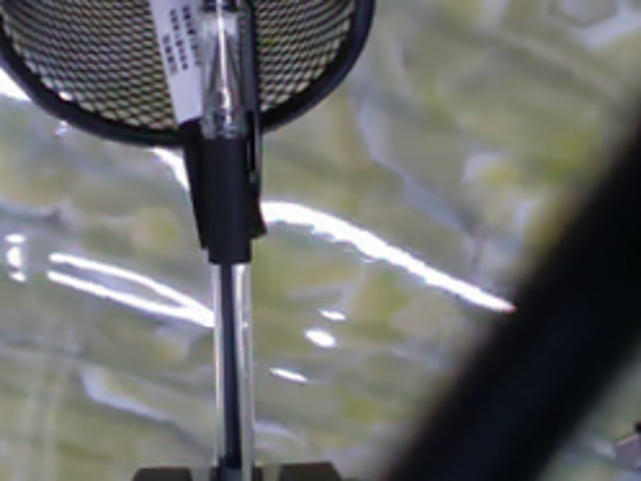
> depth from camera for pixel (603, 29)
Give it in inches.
15.7 inches
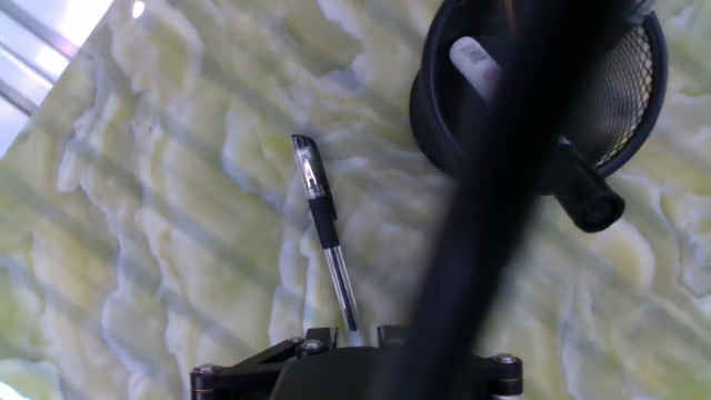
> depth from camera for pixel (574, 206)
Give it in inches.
6.4 inches
